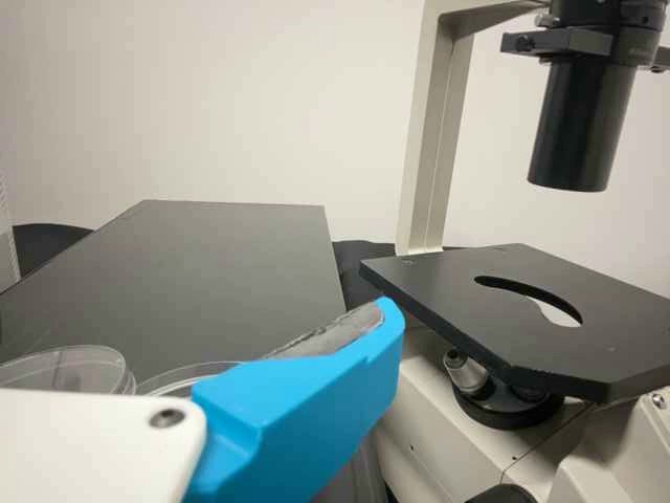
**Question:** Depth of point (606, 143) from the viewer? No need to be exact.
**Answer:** 26 cm

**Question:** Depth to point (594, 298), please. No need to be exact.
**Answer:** 32 cm

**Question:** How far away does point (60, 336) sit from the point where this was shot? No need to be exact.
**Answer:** 28 cm

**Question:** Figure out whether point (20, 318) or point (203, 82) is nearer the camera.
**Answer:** point (20, 318)

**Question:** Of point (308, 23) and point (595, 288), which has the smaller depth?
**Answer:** point (595, 288)

